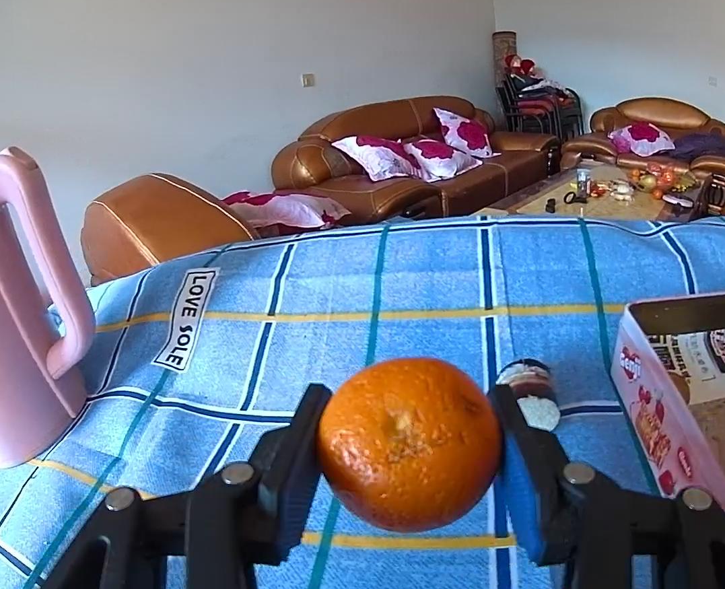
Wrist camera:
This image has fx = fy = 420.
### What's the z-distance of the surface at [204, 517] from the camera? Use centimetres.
6.3

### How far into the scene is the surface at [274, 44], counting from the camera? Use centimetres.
221.1

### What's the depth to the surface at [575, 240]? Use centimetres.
27.7

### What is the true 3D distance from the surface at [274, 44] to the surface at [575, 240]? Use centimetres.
257.2

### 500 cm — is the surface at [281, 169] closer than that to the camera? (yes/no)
Yes.

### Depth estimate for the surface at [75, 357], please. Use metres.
0.250

